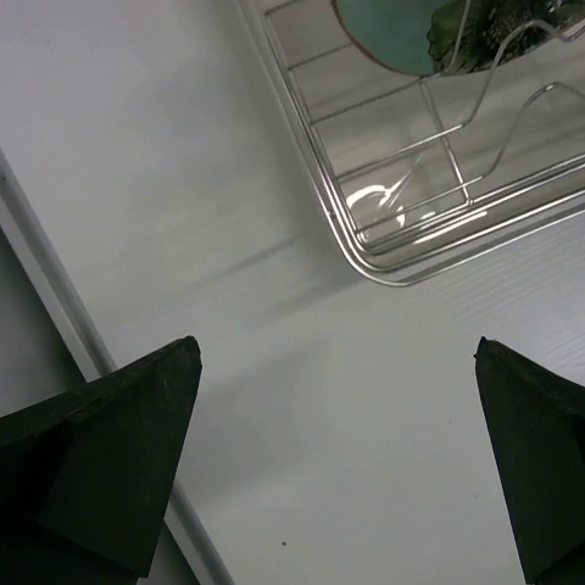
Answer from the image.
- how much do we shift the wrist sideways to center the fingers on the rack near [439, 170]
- right by 5.6 centimetres
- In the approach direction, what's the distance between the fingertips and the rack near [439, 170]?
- 15.6 centimetres
